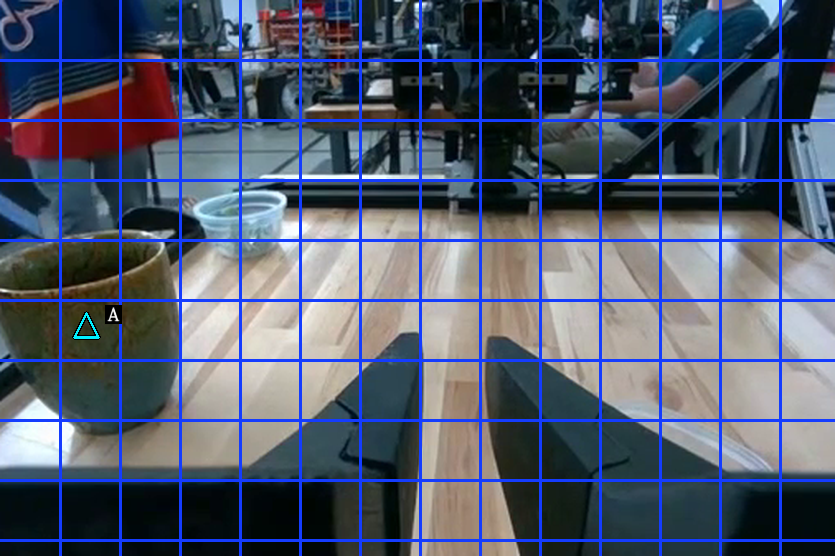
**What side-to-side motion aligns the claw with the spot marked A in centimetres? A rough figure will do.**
left by 19 cm

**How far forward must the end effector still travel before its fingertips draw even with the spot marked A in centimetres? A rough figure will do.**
17 cm

